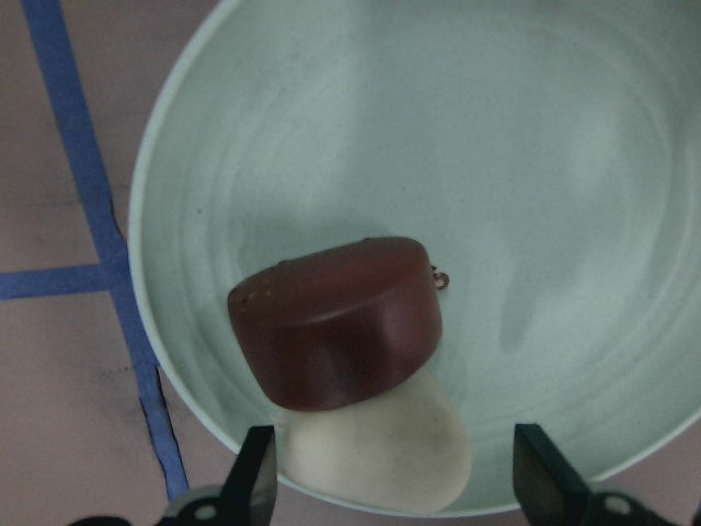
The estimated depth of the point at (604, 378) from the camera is 19.2 centimetres.
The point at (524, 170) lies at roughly 15.8 centimetres from the camera.
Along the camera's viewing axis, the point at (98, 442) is 20.0 centimetres out.
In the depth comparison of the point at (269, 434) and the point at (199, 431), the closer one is the point at (269, 434).
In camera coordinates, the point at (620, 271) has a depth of 17.6 centimetres.
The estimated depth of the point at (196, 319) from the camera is 16.1 centimetres.
